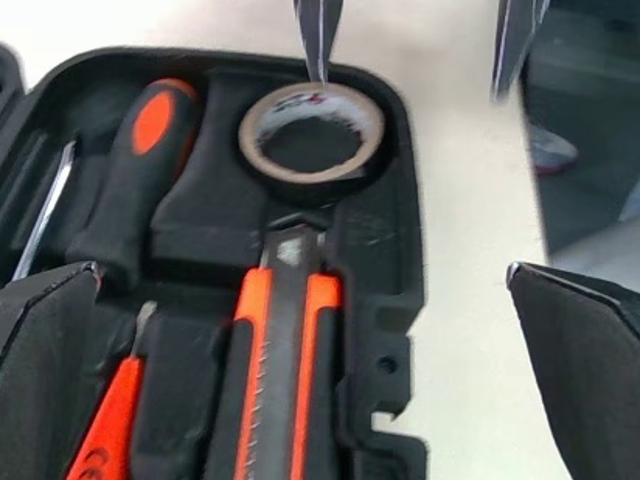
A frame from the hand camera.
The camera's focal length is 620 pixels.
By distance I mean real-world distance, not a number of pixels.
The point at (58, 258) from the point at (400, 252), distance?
I'd say 0.107 meters.
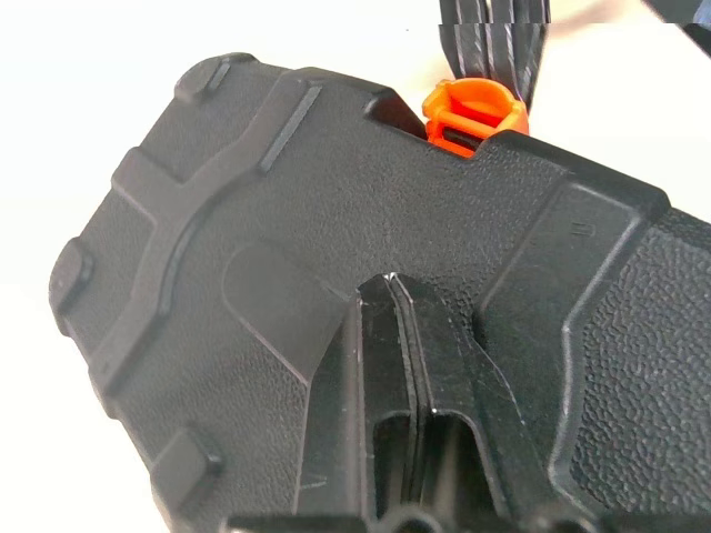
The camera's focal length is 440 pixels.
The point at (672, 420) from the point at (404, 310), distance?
I'd say 0.054 meters.
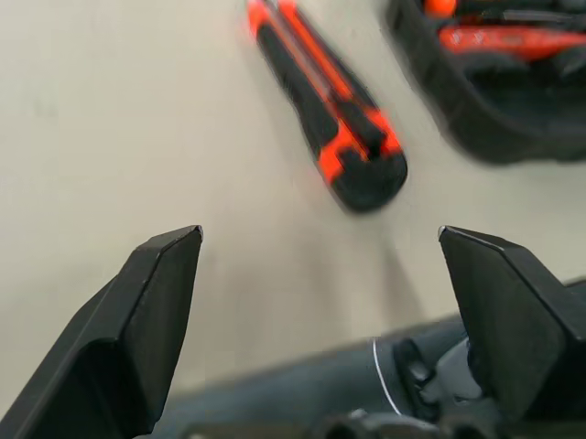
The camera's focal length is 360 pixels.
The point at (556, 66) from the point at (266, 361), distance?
I'd say 0.223 meters.
